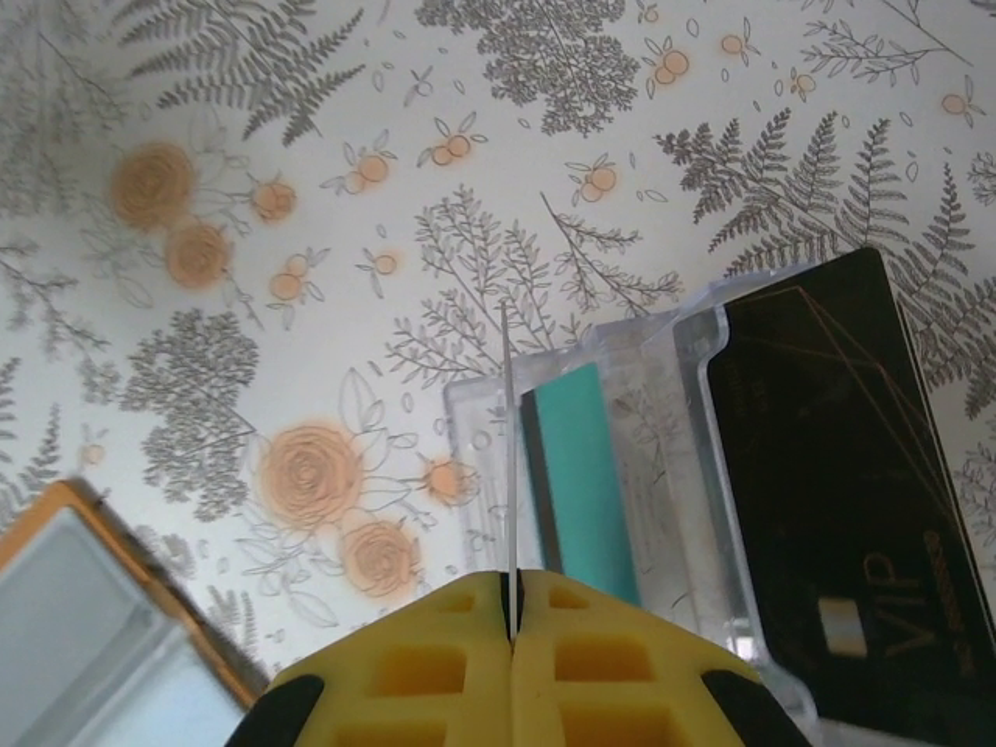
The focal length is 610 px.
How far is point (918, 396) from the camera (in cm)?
11.3
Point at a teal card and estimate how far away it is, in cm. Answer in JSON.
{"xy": [584, 483], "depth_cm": 16.7}
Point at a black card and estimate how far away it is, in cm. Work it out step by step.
Location: (825, 498)
Opposite edges: (745, 550), (955, 490)
Size in pixels = √((955 − 745)² + (550 − 490)²) = 218 px
Actual size ≈ 4.5 cm
Distance = focal length × actual size ÷ size in pixels = 610 × 4.5 ÷ 218 = 12.6 cm
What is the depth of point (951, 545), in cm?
10.9
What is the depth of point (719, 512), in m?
0.15
